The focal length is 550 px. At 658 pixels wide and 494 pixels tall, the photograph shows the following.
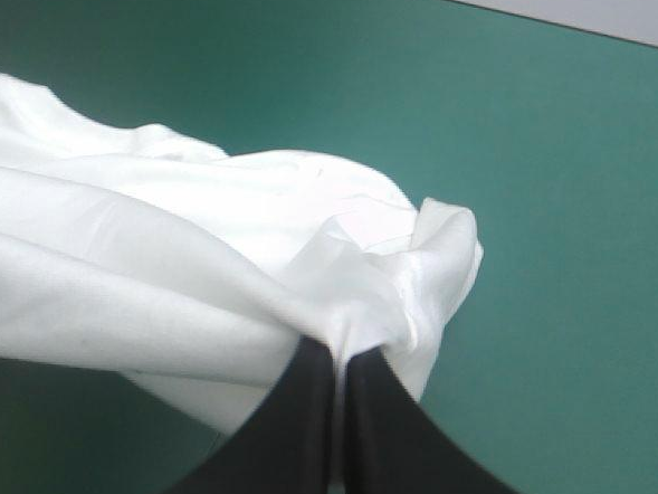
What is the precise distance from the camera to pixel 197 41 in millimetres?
404

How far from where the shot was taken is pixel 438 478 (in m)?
0.069

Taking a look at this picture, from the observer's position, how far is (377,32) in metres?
0.398

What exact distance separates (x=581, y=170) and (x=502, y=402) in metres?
0.156

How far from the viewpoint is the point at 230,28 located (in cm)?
40.6

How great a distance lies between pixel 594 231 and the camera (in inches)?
13.38

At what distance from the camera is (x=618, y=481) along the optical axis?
299 mm

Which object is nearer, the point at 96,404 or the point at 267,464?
the point at 267,464

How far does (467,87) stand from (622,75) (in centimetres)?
10.5

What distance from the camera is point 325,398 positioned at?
9.2cm

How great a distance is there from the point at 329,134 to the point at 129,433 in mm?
221

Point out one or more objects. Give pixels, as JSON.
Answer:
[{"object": "T-shirt", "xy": [143, 274]}]

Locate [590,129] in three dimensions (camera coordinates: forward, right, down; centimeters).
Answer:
(36.3, 17.2, -7.8)

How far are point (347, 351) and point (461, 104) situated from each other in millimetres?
306

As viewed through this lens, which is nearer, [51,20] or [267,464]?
[267,464]

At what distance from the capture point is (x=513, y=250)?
1.113 feet

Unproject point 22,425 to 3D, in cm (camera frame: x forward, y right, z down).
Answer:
(32.3, -17.5, 10.1)

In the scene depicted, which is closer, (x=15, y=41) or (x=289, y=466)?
(x=289, y=466)
